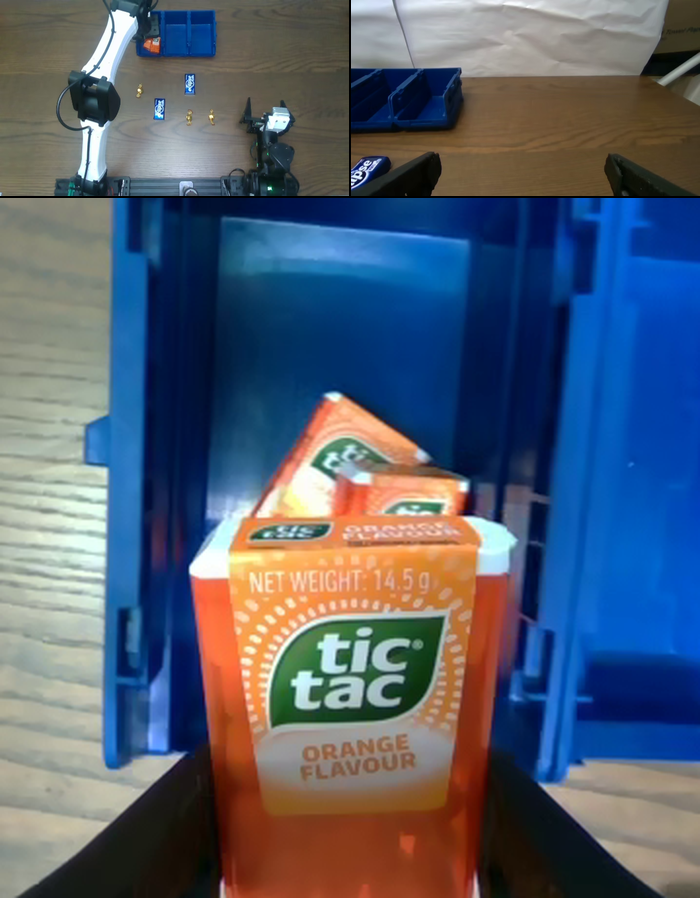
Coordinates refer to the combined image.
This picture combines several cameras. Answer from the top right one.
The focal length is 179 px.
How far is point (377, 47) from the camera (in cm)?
52.5
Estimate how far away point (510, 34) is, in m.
0.54
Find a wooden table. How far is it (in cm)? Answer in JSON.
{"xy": [569, 114], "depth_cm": 43.8}
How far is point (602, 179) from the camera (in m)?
0.28
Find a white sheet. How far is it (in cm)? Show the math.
Pixel: (531, 38)
Endpoints: (408, 38), (659, 38)
Apparent size = 659 - 408 = 251 px
True size ≈ 80.0 cm
Distance = focal length · true size / apparent size = 179 · 80.0 / 251 = 57.1 cm
